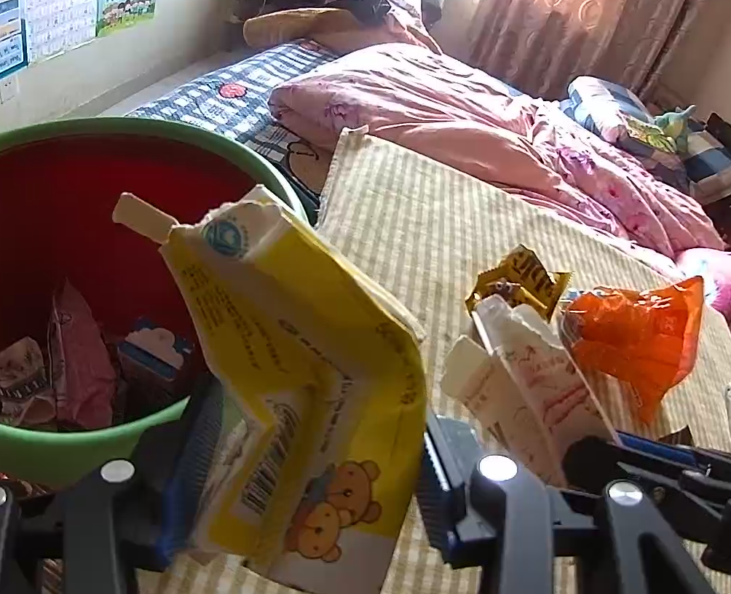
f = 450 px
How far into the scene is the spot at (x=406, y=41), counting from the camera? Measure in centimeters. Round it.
155 cm.
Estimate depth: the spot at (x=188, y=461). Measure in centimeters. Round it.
8 cm.
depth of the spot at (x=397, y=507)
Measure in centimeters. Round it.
9 cm.
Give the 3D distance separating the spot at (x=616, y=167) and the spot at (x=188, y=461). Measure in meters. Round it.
1.55 m.
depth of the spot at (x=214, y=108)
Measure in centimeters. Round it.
102 cm.
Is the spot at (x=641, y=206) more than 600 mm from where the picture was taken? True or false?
True.
